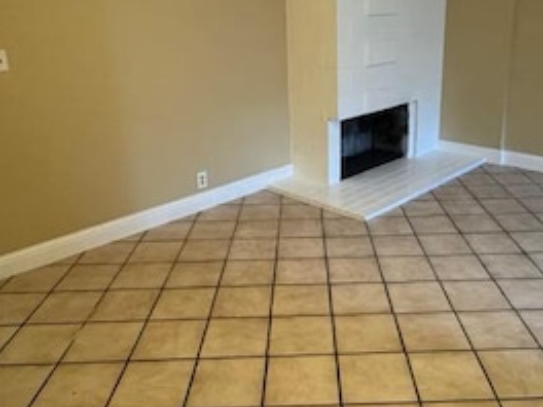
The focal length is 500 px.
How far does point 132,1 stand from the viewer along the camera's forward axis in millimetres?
3142

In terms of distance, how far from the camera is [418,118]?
4.63 m

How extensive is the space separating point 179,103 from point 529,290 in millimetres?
2503

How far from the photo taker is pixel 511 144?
14.5 ft

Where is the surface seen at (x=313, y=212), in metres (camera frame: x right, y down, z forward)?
(0.34, 0.05, 3.72)

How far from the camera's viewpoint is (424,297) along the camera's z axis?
8.50ft

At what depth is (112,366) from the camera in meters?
2.28

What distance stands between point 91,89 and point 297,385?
2141mm

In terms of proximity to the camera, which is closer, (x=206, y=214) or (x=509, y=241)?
(x=509, y=241)

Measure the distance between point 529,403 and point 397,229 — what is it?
159 centimetres

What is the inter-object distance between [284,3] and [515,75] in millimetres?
2141

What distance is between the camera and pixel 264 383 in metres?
2.10

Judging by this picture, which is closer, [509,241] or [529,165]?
[509,241]

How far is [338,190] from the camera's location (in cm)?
401

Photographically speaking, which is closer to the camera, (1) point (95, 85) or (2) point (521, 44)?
(1) point (95, 85)

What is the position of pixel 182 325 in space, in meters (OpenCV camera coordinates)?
(-0.41, 0.57, 2.52)

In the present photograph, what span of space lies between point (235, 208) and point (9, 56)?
178 cm

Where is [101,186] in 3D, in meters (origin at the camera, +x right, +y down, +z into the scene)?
(-1.06, -0.14, 3.34)

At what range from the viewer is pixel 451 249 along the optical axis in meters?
3.04

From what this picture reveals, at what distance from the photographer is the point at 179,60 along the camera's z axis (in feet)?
11.3

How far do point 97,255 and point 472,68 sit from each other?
3.55 m
